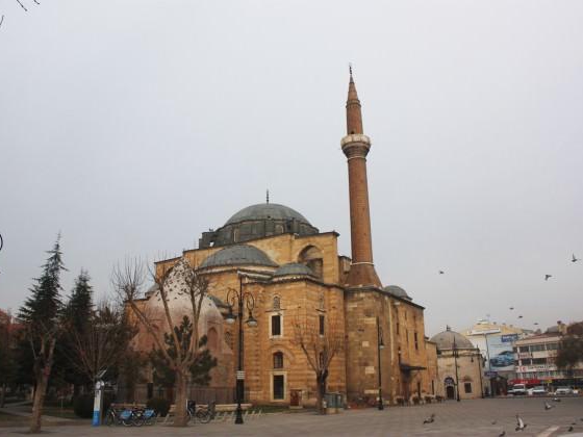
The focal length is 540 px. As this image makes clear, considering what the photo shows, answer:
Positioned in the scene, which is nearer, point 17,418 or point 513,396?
point 17,418

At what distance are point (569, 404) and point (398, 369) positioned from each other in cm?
995

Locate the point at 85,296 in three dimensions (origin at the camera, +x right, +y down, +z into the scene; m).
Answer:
(-13.14, 4.95, 34.54)

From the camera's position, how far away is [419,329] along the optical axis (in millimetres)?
41898

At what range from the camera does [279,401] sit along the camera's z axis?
29.9 m

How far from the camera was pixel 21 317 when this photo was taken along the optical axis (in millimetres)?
34273

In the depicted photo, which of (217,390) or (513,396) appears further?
(513,396)

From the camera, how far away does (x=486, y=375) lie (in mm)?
63016

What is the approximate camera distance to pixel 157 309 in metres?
26.6

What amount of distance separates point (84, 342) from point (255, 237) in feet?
58.4

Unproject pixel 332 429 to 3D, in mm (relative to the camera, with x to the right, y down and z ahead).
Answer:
(1187, 6092, 15702)

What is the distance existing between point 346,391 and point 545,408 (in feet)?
35.0

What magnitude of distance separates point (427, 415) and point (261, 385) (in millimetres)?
10863

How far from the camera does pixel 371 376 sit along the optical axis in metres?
31.5

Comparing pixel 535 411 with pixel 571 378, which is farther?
pixel 571 378

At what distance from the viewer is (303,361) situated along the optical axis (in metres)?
29.5

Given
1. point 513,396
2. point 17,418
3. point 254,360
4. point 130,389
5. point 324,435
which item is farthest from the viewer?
point 513,396

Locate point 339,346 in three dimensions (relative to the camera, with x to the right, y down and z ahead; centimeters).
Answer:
(281, 748, 3161)

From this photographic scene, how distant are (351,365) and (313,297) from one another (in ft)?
16.0

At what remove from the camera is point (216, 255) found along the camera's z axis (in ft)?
120

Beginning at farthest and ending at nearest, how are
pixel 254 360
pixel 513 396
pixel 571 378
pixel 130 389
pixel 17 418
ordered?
pixel 571 378 > pixel 513 396 > pixel 254 360 > pixel 130 389 > pixel 17 418

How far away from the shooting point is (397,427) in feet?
52.5

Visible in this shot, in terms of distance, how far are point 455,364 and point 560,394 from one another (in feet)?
35.6
